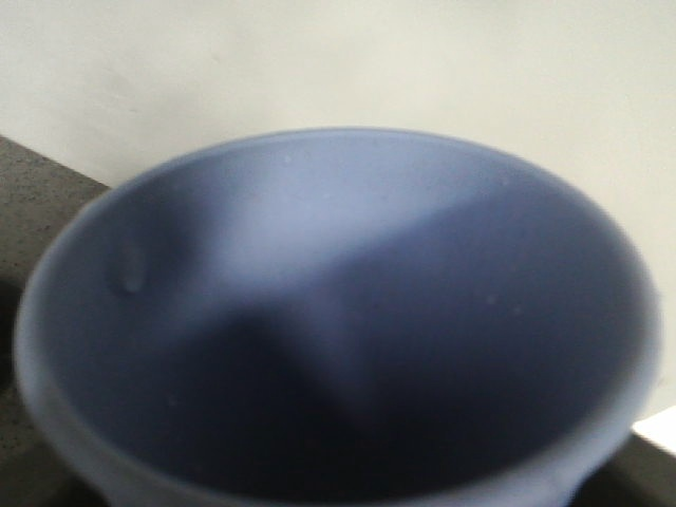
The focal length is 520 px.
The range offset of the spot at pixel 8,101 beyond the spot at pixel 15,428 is 0.077 m.
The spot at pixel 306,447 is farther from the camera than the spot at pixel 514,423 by 0.028 m.
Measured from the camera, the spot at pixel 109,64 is 0.322 m away.
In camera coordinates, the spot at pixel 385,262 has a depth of 0.125 m.
